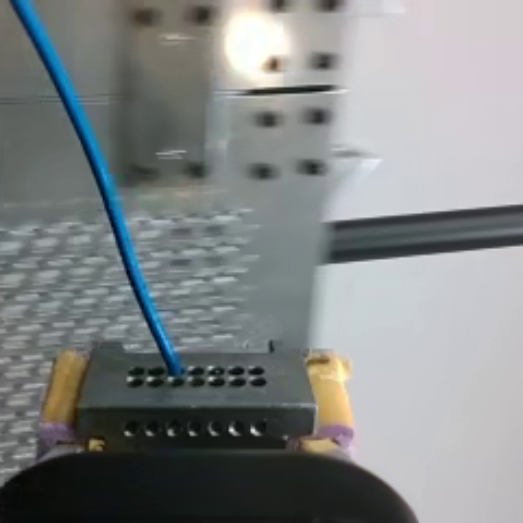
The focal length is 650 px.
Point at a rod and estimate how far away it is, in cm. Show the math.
Pixel: (491, 227)
Opposite edges: (485, 207), (488, 246)
Size in the image = sqrt((488 - 485)^2 + (246 - 207)^2) = 39 px
Actual size ≈ 2.8 cm
Distance from the camera = focal length * actual size / size in the image = 650 * 2.8 / 39 = 46.7 cm
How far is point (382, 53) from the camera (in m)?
0.42
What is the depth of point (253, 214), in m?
0.40
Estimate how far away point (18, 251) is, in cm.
37.6
